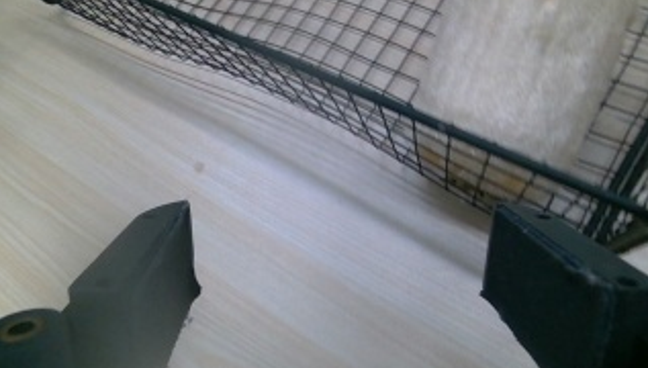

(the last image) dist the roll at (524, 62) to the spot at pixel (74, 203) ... 241 millimetres
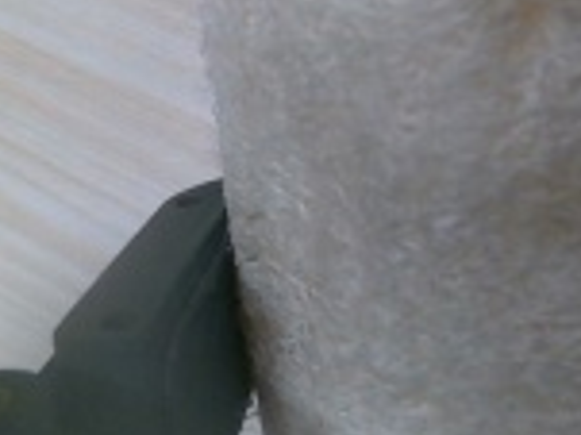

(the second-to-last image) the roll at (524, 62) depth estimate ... 150 millimetres
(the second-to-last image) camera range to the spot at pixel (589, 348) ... 69 millimetres
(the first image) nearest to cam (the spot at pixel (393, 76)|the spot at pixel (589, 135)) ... the spot at pixel (589, 135)
